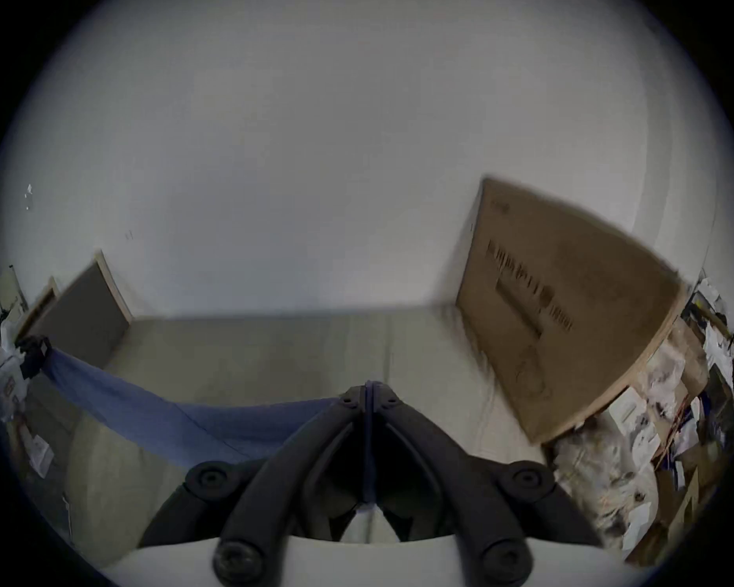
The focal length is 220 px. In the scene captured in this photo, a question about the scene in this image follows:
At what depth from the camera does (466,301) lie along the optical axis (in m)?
0.746

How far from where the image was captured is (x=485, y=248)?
0.623 m

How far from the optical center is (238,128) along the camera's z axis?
0.414 metres

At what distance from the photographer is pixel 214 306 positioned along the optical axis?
2.348ft

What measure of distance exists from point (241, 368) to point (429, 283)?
666mm

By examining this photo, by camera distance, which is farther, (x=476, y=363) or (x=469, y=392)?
(x=476, y=363)

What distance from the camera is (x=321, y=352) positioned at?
0.577m

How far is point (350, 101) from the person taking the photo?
41.8 cm

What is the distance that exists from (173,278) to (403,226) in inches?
34.17

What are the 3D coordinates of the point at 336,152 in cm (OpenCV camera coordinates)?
(-7.9, -36.2, 50.0)

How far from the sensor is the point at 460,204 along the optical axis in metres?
0.619

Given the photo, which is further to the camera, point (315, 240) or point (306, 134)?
point (315, 240)

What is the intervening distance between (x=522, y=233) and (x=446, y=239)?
26.7 cm

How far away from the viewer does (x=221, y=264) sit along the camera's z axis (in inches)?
25.59

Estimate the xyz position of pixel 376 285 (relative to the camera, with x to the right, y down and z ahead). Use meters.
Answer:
(0.033, -0.027, 0.772)

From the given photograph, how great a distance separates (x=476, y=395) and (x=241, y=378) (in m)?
0.595

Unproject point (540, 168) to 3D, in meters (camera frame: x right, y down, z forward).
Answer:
(0.578, -0.422, 0.521)

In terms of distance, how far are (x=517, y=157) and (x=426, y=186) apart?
0.331m

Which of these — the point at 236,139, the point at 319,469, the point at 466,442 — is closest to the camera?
the point at 319,469

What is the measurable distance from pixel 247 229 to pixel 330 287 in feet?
1.087

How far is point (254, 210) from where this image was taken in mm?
562

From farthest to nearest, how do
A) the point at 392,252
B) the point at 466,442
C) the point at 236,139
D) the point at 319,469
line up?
the point at 392,252 → the point at 236,139 → the point at 466,442 → the point at 319,469

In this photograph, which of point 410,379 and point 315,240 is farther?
point 315,240
